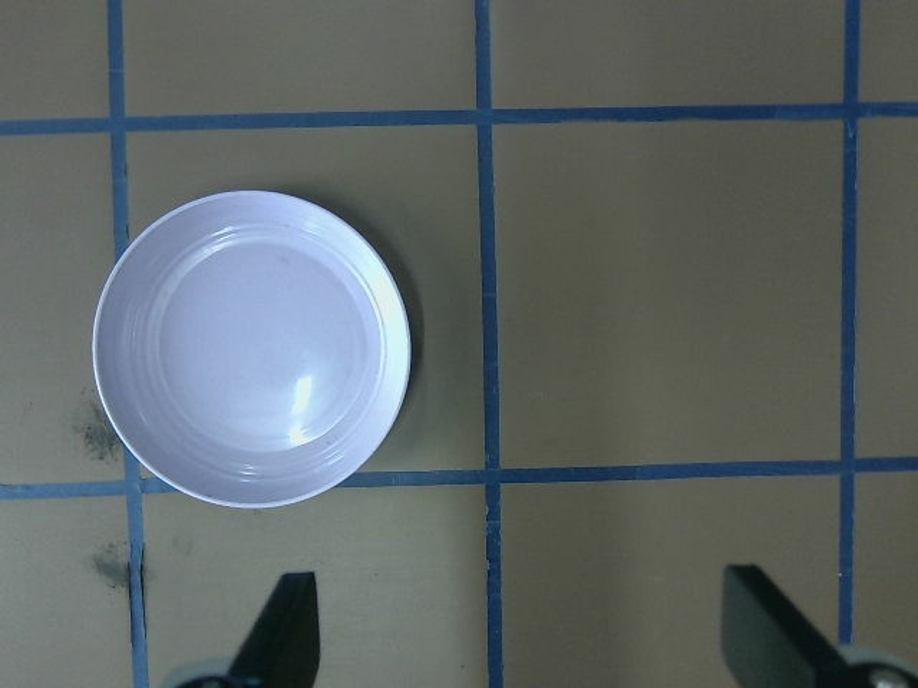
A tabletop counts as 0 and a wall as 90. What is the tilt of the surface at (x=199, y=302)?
4°.
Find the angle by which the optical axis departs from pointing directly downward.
3°.
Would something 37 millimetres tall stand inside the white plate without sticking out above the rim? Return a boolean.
False
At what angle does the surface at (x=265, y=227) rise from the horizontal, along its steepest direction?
32°.
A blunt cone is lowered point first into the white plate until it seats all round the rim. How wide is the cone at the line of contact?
180 millimetres.
